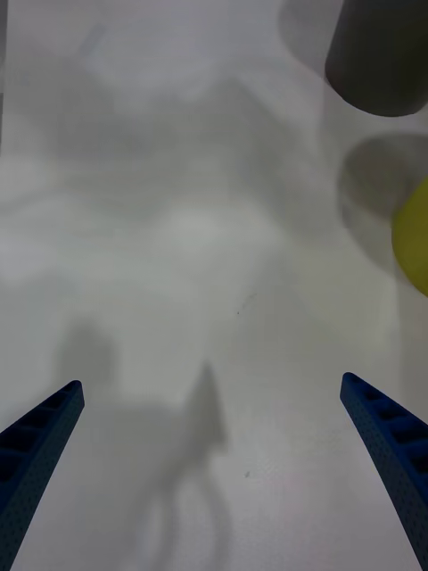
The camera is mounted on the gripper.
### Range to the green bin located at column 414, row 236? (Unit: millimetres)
About 367 mm.

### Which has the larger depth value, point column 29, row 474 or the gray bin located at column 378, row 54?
The gray bin located at column 378, row 54.

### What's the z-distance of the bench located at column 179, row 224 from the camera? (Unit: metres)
About 0.372 m.

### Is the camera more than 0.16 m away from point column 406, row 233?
Yes.

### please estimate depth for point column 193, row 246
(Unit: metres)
About 0.364 m.

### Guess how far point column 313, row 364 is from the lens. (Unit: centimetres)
About 33.5 cm.

